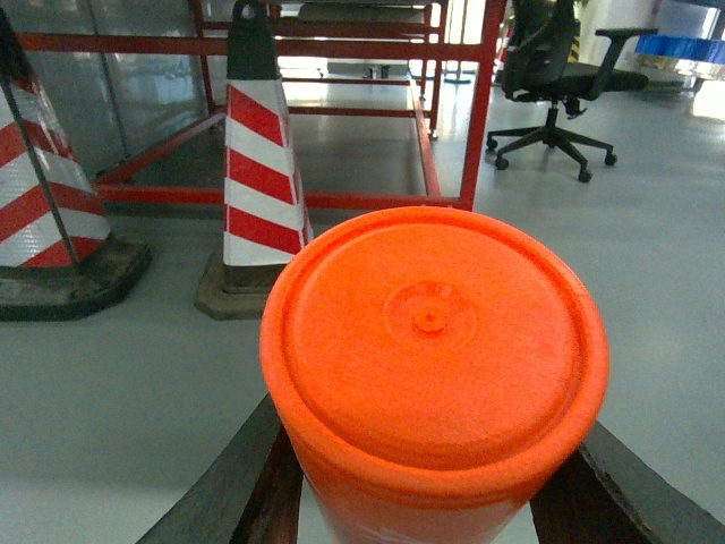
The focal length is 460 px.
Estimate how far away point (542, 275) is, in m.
0.07
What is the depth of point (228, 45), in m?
0.93
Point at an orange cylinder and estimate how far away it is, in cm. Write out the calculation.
Pixel: (434, 368)
Edges: (263, 375), (608, 375)
Size in pixels = 608 - 263 = 345 px
Real size ≈ 4.7 cm
Distance = focal length · real size / size in pixels = 460 · 4.7 / 345 = 6.3 cm
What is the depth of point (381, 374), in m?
0.06
